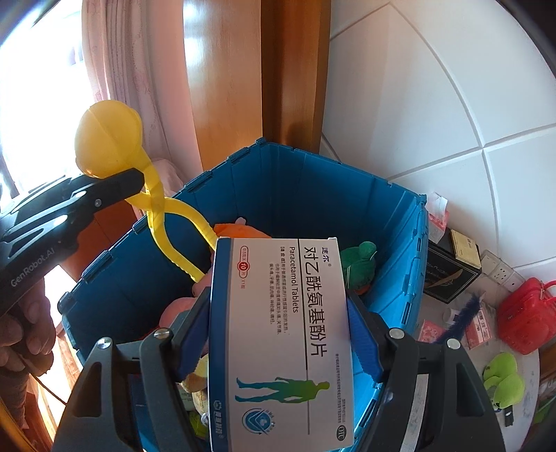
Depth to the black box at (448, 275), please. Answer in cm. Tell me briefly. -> Roughly 43.2 centimetres from the viewpoint.
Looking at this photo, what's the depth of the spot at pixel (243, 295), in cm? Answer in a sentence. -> The camera is 9.9 centimetres from the spot at pixel (243, 295).
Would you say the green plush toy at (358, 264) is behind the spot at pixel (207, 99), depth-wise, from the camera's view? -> no
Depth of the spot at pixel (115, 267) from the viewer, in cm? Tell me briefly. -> 25.7 centimetres from the camera.
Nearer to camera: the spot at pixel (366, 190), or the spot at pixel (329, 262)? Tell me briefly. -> Looks like the spot at pixel (329, 262).
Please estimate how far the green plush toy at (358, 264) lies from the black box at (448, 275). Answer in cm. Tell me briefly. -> Roughly 30.6 centimetres.
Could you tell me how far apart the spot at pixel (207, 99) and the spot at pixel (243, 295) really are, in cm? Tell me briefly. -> 63.3 centimetres or so.
